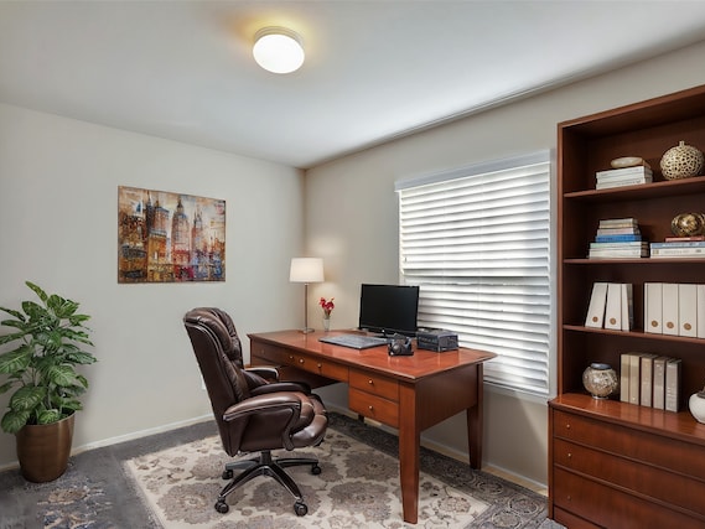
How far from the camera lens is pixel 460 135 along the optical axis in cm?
291

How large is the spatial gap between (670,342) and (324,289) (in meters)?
2.82

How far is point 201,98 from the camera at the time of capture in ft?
8.51

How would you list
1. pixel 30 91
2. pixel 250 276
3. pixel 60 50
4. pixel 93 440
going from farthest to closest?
pixel 250 276, pixel 93 440, pixel 30 91, pixel 60 50

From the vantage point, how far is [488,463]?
2.71 metres

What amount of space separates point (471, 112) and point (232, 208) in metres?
2.26

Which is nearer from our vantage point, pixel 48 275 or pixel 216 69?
pixel 216 69

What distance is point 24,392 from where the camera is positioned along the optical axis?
8.03 ft

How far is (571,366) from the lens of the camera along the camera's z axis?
222 cm

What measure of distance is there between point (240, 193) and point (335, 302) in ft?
4.54

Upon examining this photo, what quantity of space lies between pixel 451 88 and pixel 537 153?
0.66m

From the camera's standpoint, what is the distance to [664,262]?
1.86 m

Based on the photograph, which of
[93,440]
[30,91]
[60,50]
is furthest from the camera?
[93,440]

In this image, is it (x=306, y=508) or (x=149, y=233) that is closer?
(x=306, y=508)

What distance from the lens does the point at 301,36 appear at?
1.90 m

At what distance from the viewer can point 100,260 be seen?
3.09 meters

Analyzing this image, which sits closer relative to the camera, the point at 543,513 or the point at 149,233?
the point at 543,513

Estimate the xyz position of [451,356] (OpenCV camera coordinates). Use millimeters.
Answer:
(623, 576, 2530)

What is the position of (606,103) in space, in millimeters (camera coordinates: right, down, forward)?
(1405, -891, 2224)

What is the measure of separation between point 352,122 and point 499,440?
2.44 metres

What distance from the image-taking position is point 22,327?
253cm

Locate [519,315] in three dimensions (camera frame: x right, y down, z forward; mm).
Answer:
(1080, 328, 2598)

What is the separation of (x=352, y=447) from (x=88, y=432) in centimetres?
196
